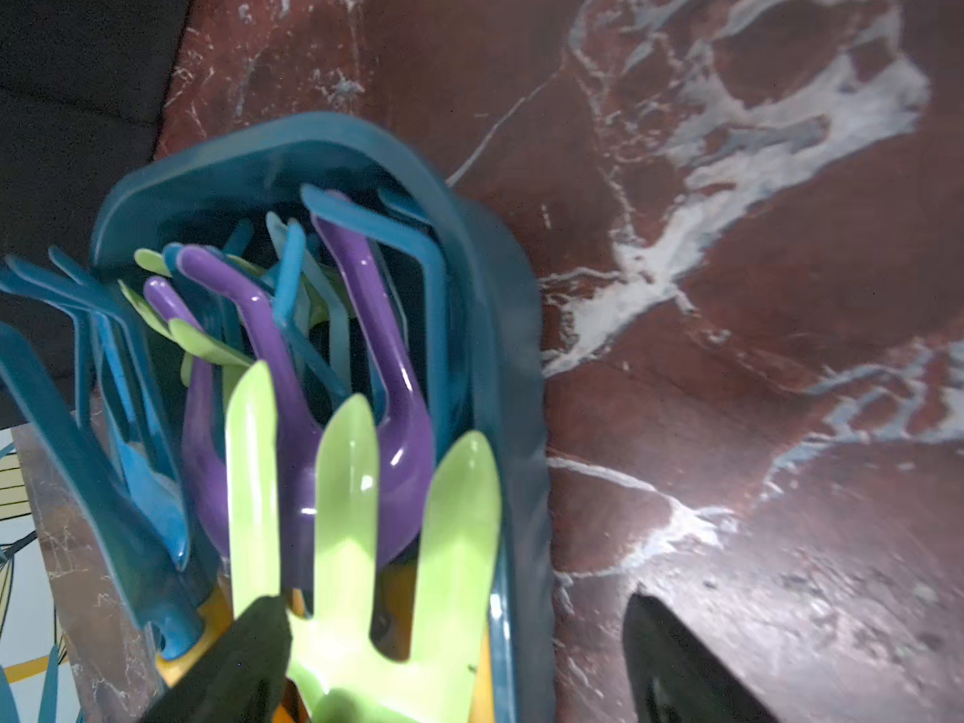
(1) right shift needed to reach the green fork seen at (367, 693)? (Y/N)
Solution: N
